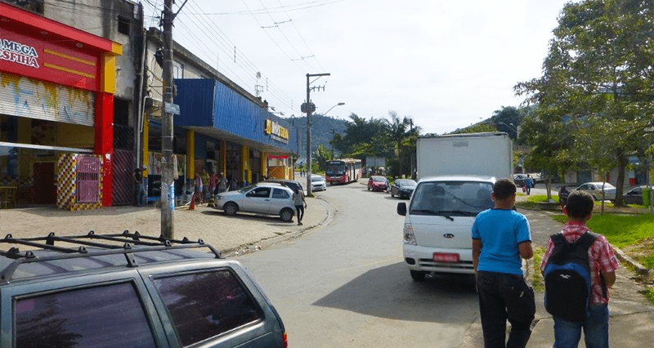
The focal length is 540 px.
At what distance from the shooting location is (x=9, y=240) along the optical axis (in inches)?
138

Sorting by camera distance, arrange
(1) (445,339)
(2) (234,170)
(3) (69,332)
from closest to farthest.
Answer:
1. (3) (69,332)
2. (1) (445,339)
3. (2) (234,170)

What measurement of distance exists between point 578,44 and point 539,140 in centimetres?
2029

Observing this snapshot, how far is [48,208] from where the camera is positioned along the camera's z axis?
57.5 feet

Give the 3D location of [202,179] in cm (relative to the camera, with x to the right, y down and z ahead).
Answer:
(-605, 26, 2627)

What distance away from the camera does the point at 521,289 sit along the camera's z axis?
181 inches

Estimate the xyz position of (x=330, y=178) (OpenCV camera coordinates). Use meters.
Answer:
(0.43, 0.52, 62.66)

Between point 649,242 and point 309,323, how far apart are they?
10.0 metres

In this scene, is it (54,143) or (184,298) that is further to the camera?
(54,143)

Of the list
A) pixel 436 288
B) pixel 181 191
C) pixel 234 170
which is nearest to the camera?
pixel 436 288

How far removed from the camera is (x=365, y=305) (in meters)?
7.98

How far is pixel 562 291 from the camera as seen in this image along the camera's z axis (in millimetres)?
4059

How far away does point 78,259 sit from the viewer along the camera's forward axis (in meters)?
2.87

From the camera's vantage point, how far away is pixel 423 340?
638cm

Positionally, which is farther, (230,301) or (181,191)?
(181,191)

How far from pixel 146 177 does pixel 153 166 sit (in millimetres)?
1281

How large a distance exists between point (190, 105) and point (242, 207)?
484cm

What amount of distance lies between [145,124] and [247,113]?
317 inches

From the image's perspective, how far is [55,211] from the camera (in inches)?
669

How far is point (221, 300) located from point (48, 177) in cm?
1889

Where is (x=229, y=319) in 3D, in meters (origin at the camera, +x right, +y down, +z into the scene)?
(-0.59, 0.88, 3.27)

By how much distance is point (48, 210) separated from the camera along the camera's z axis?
677 inches

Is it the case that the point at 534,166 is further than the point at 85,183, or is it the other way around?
the point at 534,166
